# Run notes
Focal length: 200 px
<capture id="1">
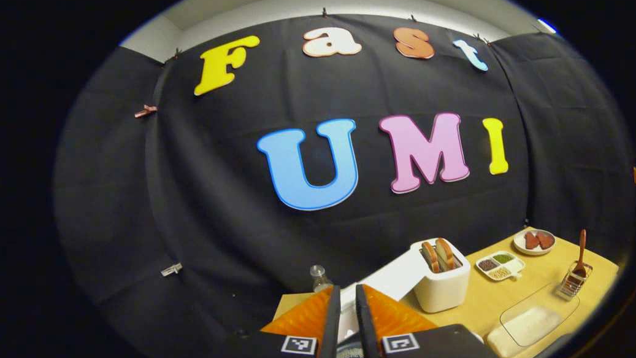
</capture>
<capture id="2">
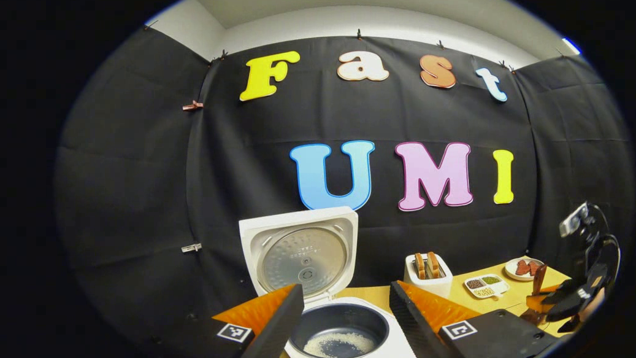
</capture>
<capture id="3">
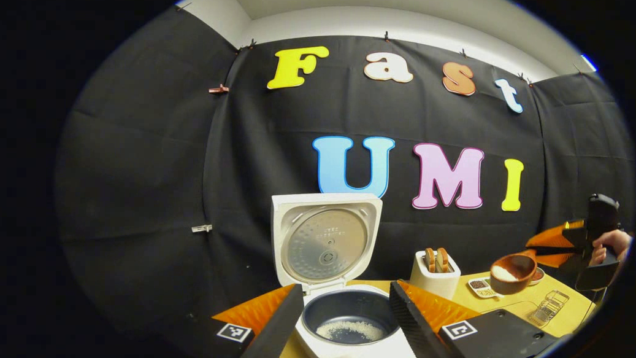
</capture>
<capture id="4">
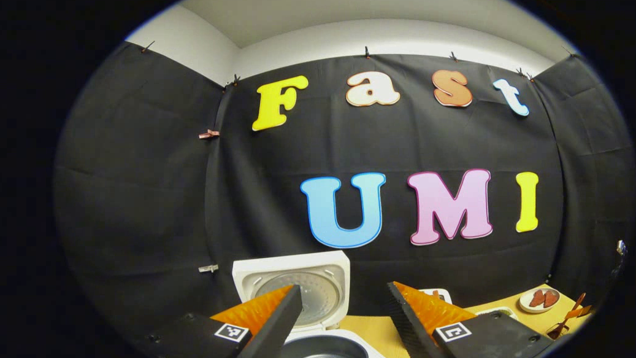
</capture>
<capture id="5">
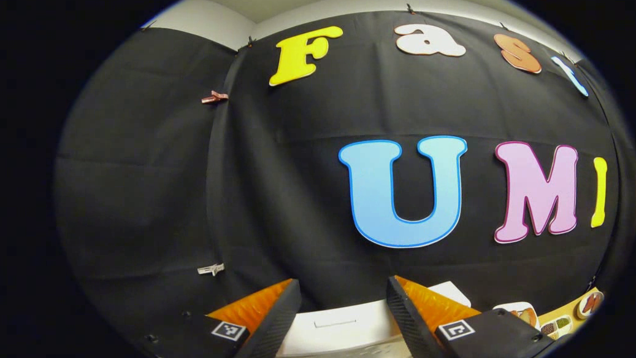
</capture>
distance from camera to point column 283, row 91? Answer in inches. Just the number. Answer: 24.5
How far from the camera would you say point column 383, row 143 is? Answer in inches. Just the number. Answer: 18.6
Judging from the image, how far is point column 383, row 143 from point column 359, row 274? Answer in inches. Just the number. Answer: 15.9
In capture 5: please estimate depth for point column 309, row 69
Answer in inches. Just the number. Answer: 22.9
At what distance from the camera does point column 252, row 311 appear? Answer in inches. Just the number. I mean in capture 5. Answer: 3.4
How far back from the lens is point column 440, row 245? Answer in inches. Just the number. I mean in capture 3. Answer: 26.7
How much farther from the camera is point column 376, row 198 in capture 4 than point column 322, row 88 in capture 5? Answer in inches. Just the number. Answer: 5.5
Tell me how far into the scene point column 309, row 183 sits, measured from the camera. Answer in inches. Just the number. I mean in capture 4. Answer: 30.9
